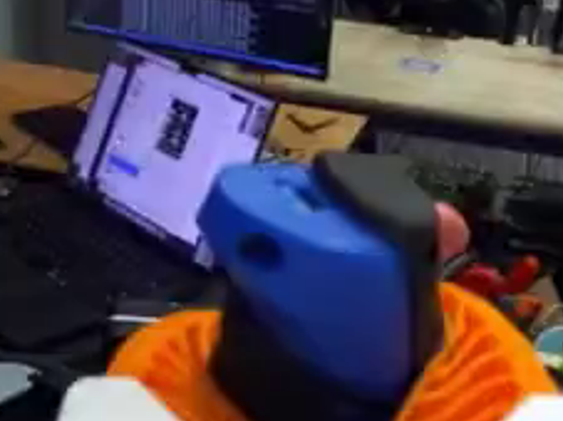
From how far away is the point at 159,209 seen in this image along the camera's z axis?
1088mm

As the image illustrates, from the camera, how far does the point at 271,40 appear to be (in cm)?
163.6

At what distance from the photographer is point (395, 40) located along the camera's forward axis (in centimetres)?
277.2

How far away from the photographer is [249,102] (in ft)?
3.38

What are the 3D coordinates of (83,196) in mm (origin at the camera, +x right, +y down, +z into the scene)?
(-259, -17, 1201)

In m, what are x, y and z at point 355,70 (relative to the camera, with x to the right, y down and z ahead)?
(0.199, -0.371, 2.407)

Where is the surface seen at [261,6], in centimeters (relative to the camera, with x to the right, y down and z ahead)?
(-3.4, -36.4, 162.4)

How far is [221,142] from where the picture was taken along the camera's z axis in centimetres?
104.3

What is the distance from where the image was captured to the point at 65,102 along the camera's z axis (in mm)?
1982

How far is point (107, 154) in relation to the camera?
3.838 feet

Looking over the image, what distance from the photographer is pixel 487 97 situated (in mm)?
2276

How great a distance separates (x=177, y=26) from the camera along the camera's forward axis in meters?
1.74
